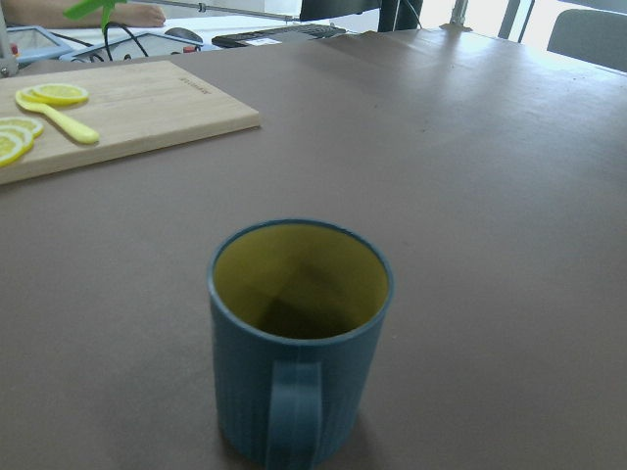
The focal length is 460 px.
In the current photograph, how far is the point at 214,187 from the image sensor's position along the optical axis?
438 mm

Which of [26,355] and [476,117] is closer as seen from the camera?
[26,355]

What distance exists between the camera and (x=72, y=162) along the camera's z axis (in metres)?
0.43

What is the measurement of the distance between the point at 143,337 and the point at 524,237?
0.34 meters

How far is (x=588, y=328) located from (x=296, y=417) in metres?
0.27

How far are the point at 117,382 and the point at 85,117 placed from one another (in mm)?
346

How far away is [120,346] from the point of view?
0.903ft

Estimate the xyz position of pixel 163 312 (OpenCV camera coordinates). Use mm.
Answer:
(-100, 50, 301)

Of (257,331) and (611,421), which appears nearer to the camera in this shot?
(257,331)

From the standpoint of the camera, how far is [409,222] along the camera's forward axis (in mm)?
425

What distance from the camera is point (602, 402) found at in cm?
27.9

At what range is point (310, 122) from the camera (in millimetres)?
601

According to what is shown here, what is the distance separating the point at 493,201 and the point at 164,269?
33.6 cm

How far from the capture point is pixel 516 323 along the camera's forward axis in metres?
0.33

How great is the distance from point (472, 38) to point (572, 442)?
118.1 centimetres

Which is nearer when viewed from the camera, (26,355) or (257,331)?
(257,331)

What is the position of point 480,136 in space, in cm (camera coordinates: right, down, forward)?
(22.9, -14.0, 62.8)

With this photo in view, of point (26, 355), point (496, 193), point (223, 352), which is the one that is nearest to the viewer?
point (223, 352)

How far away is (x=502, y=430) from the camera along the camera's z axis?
256mm

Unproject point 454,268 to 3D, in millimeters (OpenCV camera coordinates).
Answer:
(115, 26, 374)

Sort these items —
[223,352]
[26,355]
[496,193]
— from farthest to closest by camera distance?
[496,193]
[26,355]
[223,352]

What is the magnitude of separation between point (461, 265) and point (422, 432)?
0.544 ft

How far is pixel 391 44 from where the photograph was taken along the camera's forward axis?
104.2 cm
